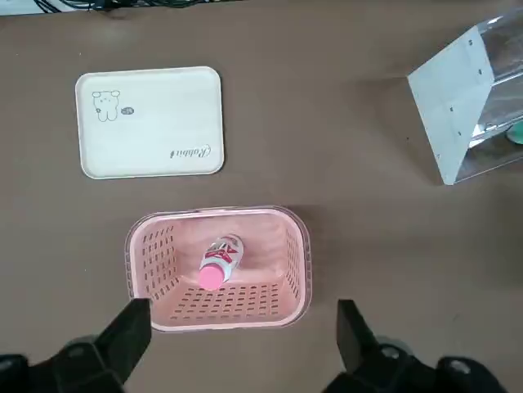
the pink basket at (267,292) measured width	0.199 m
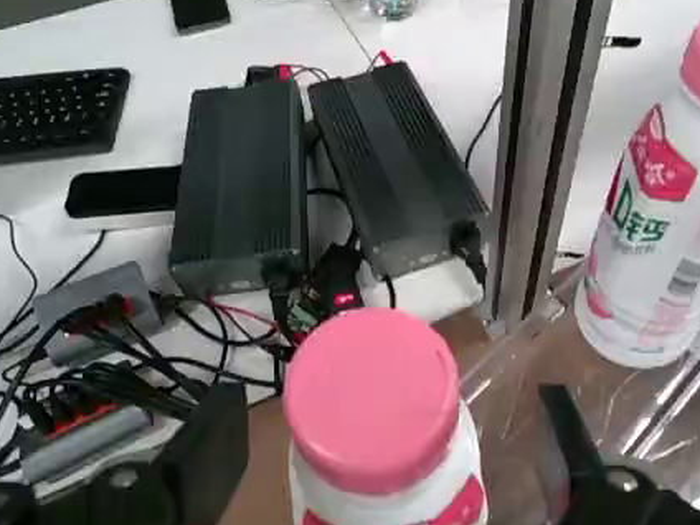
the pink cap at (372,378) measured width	0.038 m
